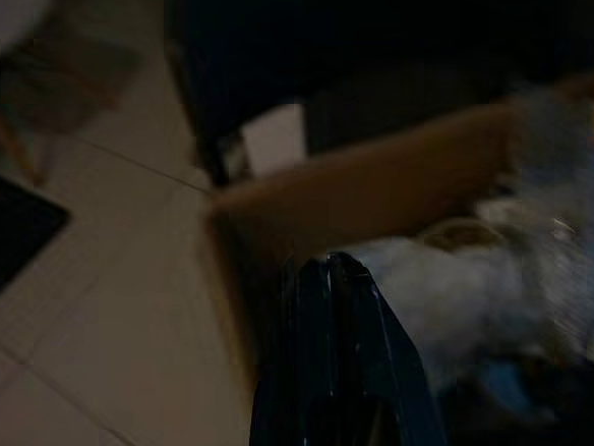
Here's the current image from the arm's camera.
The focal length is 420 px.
I want the depth gap: how far behind the spot at x=525, y=260 is the spot at x=12, y=414? Answer in cm. 48.8 centimeters
Compare the spot at x=250, y=338 with the spot at x=581, y=215: which one is closer to the camera? the spot at x=250, y=338
I'd like the distance from the camera to the spot at x=373, y=241. Answer in cm. 41.3 centimeters
depth from camera for the spot at x=519, y=274
Answer in cm. 32.6 centimeters
Estimate how far from the lens the spot at x=20, y=277 is. Answer in cm. 95.2 centimeters
The spot at x=20, y=277 and the spot at x=525, y=260: distance? Answer in cm. 102.8 centimeters
